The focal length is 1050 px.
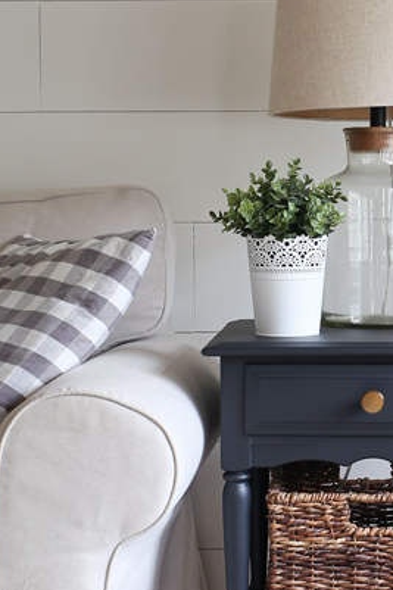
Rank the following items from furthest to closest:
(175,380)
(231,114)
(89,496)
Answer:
(231,114) → (175,380) → (89,496)

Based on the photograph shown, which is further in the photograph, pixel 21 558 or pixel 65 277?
pixel 65 277

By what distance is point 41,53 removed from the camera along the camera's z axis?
218 centimetres

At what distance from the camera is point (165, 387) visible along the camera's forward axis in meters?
1.50

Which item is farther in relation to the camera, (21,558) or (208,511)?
(208,511)

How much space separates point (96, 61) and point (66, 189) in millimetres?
292

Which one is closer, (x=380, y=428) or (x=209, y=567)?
(x=380, y=428)

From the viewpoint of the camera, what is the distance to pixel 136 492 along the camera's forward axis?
52.3 inches

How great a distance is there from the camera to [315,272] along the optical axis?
63.9 inches

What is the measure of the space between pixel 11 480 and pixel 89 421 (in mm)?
130

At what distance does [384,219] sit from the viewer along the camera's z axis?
5.73 feet

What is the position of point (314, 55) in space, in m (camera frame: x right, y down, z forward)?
(0.18, -0.37, 1.67)

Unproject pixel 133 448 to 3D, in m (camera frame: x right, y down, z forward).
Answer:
(-0.08, 0.19, 1.33)

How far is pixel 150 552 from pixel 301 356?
37 cm

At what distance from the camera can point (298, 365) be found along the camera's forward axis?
1533 millimetres

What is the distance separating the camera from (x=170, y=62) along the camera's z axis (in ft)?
7.04

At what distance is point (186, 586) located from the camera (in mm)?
1934

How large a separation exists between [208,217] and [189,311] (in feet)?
0.65

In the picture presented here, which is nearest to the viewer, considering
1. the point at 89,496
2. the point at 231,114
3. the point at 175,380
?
the point at 89,496

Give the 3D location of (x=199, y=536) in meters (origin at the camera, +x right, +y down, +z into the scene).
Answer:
(0.01, 0.50, 2.16)

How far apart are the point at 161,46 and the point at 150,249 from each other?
61cm

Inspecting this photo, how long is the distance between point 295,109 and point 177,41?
0.53 meters

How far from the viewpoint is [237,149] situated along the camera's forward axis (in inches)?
84.3
